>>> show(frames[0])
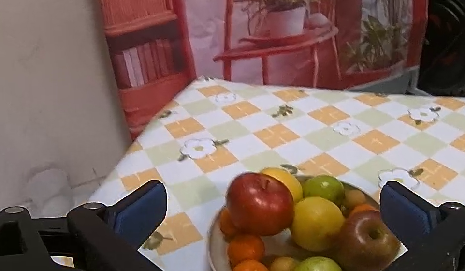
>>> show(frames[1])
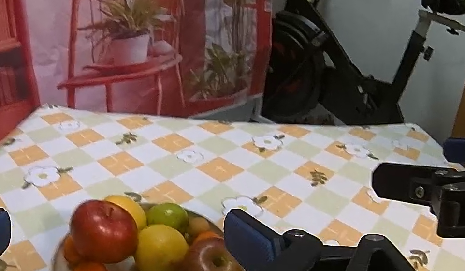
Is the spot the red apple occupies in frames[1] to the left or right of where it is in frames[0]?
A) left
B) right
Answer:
A
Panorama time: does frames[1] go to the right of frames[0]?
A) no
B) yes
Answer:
B
